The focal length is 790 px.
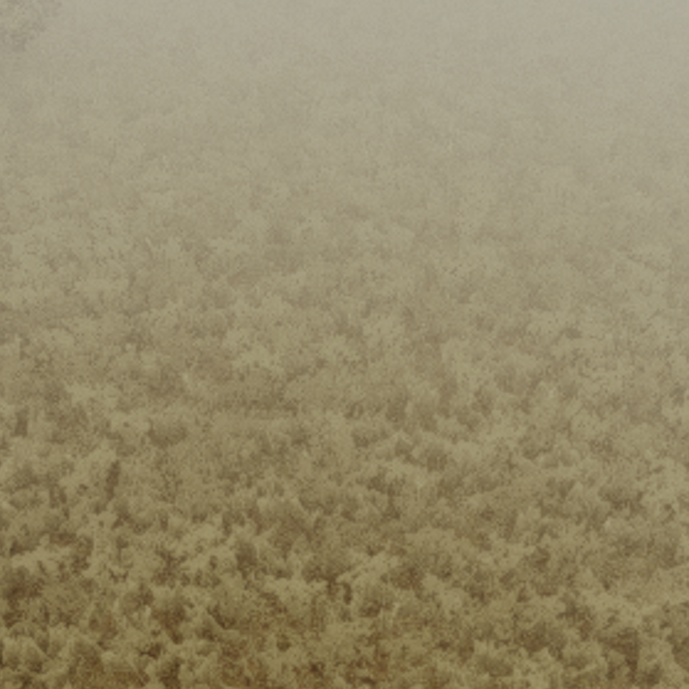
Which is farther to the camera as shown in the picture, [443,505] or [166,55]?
[166,55]

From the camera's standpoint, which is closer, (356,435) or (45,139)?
(356,435)

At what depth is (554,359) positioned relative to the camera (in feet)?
33.2

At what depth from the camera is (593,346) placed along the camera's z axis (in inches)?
377

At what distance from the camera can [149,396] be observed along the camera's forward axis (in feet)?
30.6

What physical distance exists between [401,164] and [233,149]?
9.10 feet

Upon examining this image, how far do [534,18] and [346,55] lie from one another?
5294mm

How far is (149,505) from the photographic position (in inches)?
306

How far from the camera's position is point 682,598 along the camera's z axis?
6.81m

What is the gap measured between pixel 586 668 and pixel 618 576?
1341 mm

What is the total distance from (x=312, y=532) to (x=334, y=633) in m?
1.60

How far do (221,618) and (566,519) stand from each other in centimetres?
352

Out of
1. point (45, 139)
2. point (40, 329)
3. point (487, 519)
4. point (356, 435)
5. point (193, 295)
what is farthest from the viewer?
point (45, 139)

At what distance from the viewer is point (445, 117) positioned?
1475 centimetres

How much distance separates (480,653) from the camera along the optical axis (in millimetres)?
6644

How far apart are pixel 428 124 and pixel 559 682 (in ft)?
35.3

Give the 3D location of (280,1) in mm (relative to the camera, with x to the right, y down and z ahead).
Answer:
(-1540, -7953, 19494)

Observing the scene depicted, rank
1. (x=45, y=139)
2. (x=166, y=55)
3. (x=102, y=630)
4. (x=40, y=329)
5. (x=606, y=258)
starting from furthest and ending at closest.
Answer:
(x=166, y=55) → (x=45, y=139) → (x=606, y=258) → (x=40, y=329) → (x=102, y=630)

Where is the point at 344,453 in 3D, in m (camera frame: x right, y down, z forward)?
(-0.01, 1.16, 8.11)

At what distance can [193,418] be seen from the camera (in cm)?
826

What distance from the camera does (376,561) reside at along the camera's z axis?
6.92 meters

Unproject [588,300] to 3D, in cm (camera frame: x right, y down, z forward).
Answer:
(331, -54, 1095)
